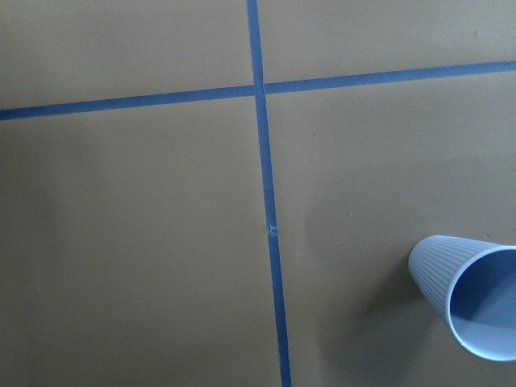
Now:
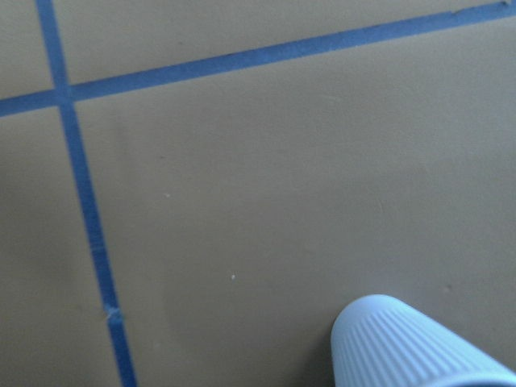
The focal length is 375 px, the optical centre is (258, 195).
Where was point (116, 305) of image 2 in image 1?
[275, 225]
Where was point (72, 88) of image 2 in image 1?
[265, 85]
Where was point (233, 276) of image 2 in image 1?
[350, 214]
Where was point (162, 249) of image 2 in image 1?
[308, 192]
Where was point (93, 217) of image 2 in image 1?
[267, 167]
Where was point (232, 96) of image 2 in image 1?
[364, 100]
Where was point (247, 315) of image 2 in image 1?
[356, 240]
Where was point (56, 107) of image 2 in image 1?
[253, 96]
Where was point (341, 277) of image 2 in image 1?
[419, 222]
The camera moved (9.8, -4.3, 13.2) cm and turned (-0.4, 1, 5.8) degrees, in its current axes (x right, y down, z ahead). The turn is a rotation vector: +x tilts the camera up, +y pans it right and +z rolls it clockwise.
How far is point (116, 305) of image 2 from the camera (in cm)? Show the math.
Match in image 1: (275, 225)
Lens distortion: small
Without the rotation = (275, 225) rotated by (0.4, -1, -5.8) degrees = (271, 221)
Disparity in x = 271 − 116 = 155 px
Pixels from centre = 271 − 258 = 13 px
Depth = (focal length × move right − pixels from centre × move ahead) ÷ disparity = (375 × 9.8 − 13 × 13.2) ÷ 155 = (3675 − 171.6) ÷ 155 = 3503.4 ÷ 155 = 22.6 cm
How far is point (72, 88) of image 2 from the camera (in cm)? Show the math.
Match in image 1: (265, 85)
Lens distortion: small
Without the rotation = (265, 85) rotated by (0.4, -1, -5.8) degrees = (247, 82)
Disparity in x = 247 − 72 = 175 px
Pixels from centre = 247 − 258 = -11 px
Depth = (focal length × move right − pixels from centre × move ahead) ÷ disparity = (375 × 9.8 − (-11) × 13.2) ÷ 175 = (3675 − (-145.2)) ÷ 175 = 3820.2 ÷ 175 = 21.8 cm
